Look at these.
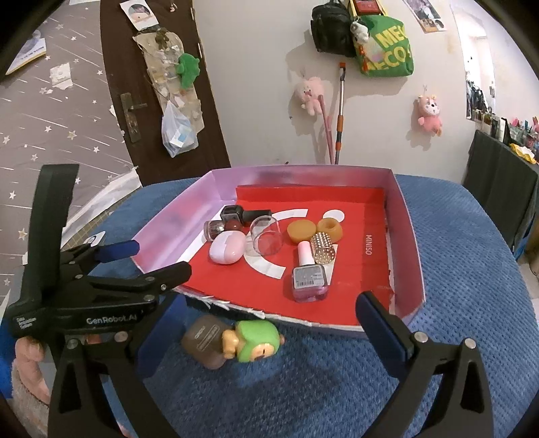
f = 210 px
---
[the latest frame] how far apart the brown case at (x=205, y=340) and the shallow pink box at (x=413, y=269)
7.5 in

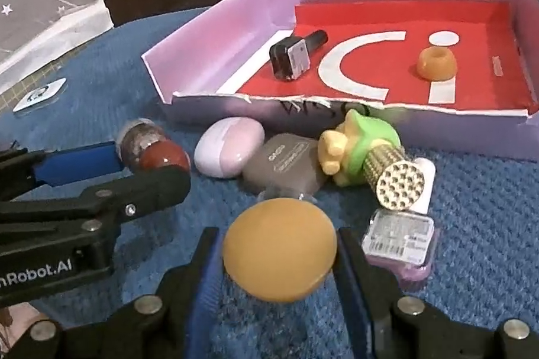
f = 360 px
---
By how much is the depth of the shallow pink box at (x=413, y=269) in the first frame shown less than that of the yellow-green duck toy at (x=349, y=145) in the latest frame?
2.4 in

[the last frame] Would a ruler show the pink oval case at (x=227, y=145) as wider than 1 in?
yes

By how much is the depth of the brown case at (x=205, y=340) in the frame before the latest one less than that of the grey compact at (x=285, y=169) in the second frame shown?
2.0 in

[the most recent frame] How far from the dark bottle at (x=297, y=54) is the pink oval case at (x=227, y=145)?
5.2 in

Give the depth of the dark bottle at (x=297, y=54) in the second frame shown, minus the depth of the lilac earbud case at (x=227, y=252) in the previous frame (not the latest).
3.1 in

